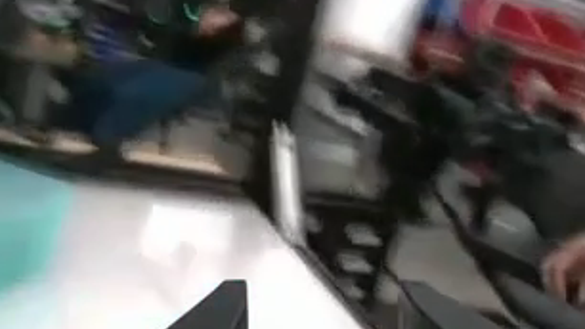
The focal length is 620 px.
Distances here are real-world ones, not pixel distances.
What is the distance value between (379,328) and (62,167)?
1.325ft

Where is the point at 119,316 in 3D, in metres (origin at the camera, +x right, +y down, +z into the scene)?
(-0.129, 0.113, 0.450)

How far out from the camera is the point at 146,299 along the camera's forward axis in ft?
1.59

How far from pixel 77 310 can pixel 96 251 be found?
0.356ft

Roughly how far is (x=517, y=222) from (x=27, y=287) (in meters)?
1.45

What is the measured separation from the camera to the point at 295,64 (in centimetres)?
77.8

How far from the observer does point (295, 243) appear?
70.3 centimetres

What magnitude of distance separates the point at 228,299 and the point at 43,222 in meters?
0.39

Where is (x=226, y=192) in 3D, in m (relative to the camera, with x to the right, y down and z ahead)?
(-0.087, 0.037, 0.806)

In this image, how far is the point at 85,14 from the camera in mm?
564

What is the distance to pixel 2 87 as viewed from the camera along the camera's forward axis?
2.177 feet

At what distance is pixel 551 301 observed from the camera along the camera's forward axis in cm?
130.6

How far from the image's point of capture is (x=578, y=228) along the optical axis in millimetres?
1593

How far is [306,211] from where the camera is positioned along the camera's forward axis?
2.809 feet

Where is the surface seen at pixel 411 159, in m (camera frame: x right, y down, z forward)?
(0.167, -0.006, 0.886)

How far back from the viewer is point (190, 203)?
2.401 feet

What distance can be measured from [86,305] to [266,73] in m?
0.41
